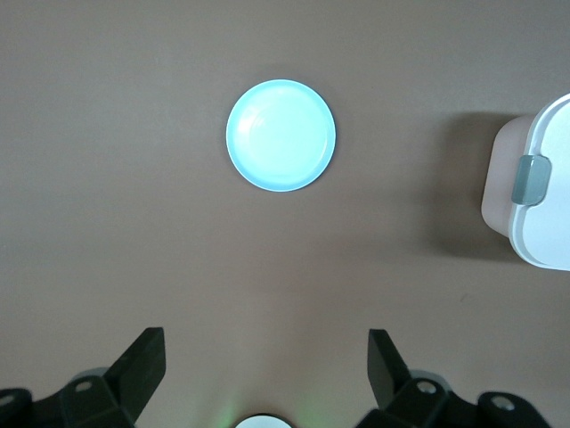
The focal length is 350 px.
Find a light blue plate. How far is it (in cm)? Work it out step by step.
Pixel: (280, 133)
Endpoints: (280, 79), (280, 191)
Apparent span = 191 - 79 = 112 px
True span ~ 18.4 cm
Depth = focal length * true span / apparent span = 350 * 18.4 / 112 = 57.5 cm
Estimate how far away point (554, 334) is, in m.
0.659
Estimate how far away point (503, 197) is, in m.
0.518
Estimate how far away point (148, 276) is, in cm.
66.1
